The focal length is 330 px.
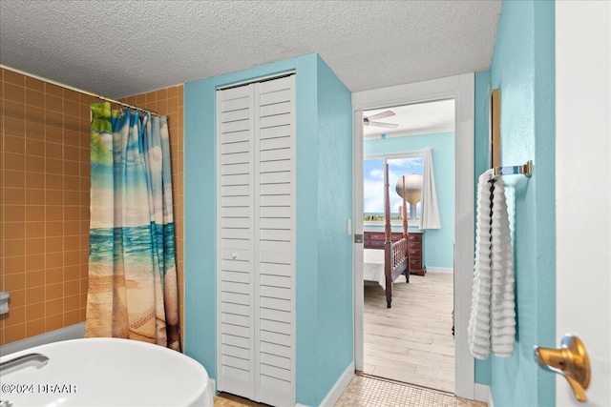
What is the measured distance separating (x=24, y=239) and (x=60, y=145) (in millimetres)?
726

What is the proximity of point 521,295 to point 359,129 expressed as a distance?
186 cm

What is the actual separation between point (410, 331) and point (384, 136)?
12.6 ft

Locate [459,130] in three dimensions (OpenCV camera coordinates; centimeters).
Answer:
(109, -52, 232)

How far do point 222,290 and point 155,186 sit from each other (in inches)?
36.0

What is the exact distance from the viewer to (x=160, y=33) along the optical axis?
5.88ft

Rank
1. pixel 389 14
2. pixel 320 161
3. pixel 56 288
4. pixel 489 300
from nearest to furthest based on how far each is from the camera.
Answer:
pixel 489 300
pixel 389 14
pixel 320 161
pixel 56 288

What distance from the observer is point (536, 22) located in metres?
0.85

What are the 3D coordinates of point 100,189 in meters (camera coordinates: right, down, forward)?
(-1.32, -0.09, 2.12)

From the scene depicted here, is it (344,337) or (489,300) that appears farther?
(344,337)

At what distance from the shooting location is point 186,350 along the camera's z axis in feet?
8.09

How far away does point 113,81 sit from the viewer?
247 cm

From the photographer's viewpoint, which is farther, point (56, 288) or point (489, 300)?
point (56, 288)

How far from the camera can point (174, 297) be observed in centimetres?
247

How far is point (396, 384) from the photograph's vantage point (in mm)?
2439

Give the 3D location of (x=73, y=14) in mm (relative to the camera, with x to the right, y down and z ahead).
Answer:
(-1136, -924, 1604)

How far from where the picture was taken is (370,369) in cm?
266

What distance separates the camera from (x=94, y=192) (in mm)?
2109

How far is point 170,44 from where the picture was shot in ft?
6.26

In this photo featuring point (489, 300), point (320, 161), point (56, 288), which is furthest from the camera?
point (56, 288)

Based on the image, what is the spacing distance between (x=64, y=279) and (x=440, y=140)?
583 centimetres

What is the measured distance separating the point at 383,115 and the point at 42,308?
157 inches
